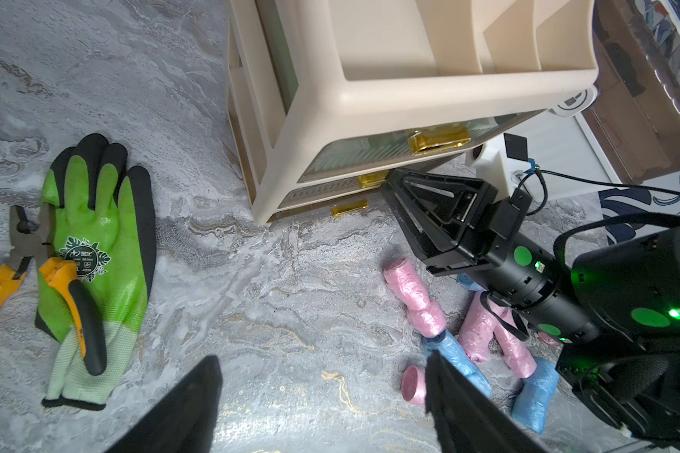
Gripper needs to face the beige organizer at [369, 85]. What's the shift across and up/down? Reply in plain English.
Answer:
17 mm to the right and 86 mm up, then it's aligned.
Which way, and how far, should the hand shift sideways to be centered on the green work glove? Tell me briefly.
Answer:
That's 225 mm to the left.
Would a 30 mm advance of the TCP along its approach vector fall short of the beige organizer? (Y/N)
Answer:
Y
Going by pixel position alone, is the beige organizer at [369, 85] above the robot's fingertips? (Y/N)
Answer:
Y.
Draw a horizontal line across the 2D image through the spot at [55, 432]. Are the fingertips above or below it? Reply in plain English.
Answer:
The fingertips appear above the spot at [55, 432] in the 2D image.
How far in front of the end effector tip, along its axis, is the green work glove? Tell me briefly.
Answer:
183 mm.
